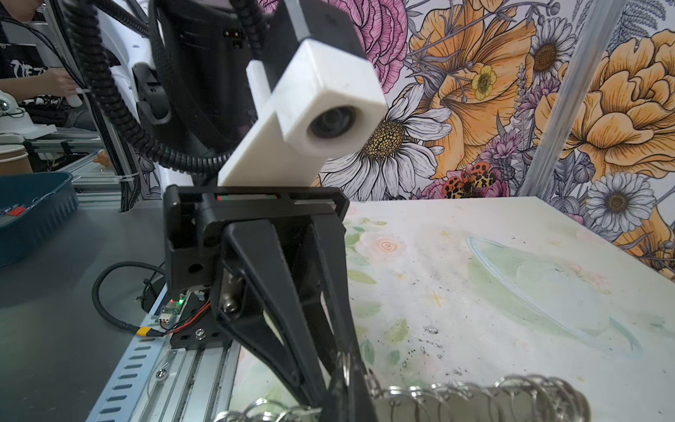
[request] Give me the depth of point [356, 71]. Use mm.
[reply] 99 mm.
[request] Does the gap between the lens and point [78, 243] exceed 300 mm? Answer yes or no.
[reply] Yes.
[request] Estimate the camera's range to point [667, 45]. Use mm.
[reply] 495 mm.
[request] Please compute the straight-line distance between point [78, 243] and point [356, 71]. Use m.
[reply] 0.617 m.
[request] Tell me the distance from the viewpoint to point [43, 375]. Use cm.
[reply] 29.6 cm.
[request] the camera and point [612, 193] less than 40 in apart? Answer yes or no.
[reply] Yes.
